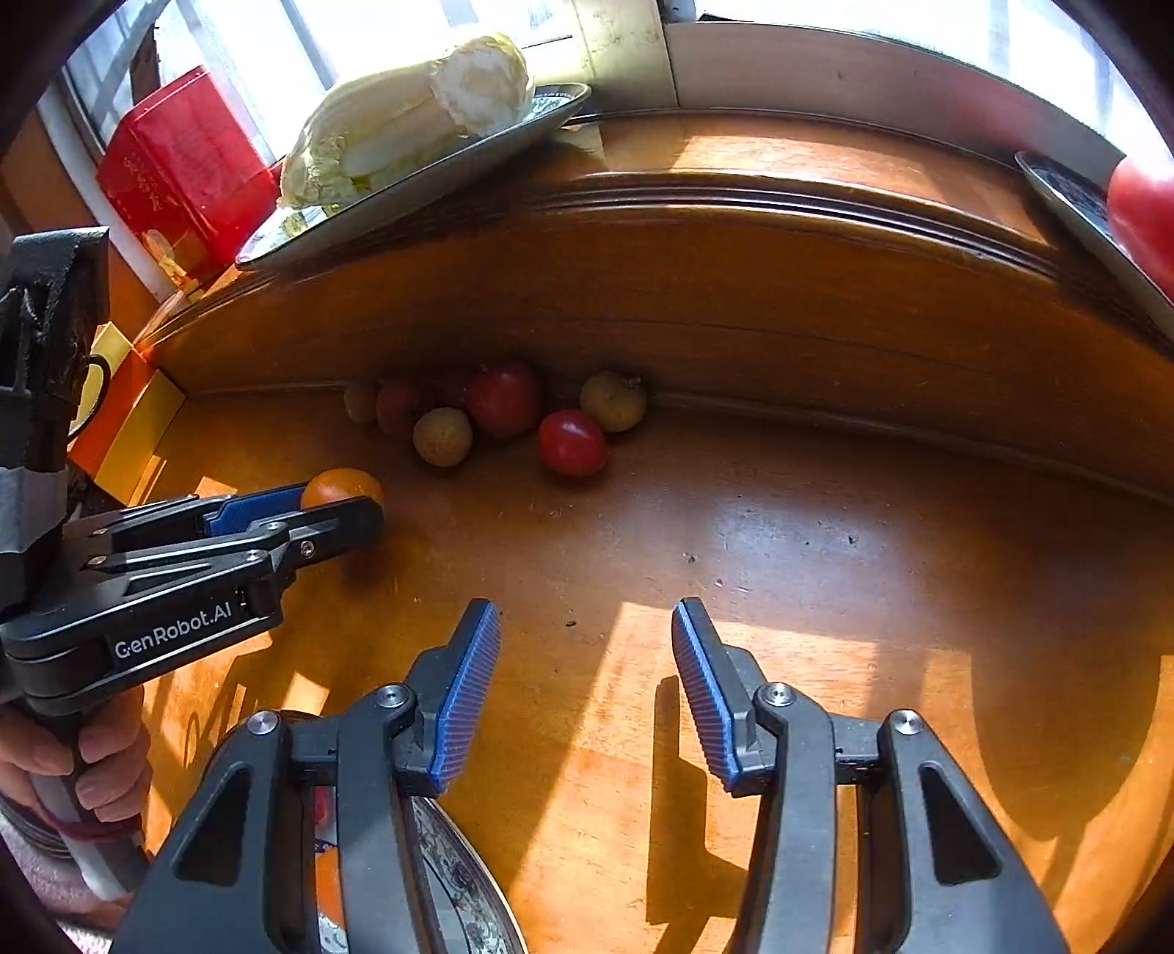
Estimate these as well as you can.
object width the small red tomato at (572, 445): 1.0 inches
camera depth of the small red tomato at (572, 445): 6.5 inches
